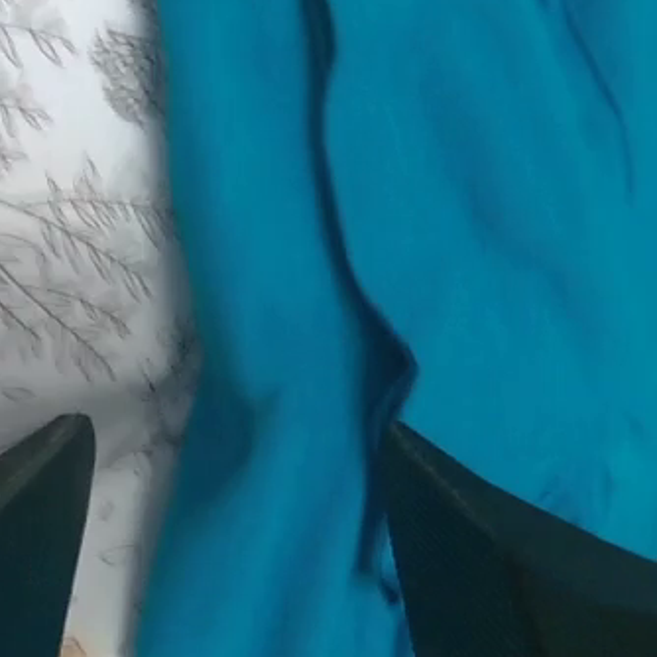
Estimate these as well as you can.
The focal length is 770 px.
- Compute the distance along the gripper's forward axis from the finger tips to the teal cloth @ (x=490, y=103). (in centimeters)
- 7.1 centimeters.
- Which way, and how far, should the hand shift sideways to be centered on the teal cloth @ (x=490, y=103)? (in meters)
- 0.058 meters to the right.
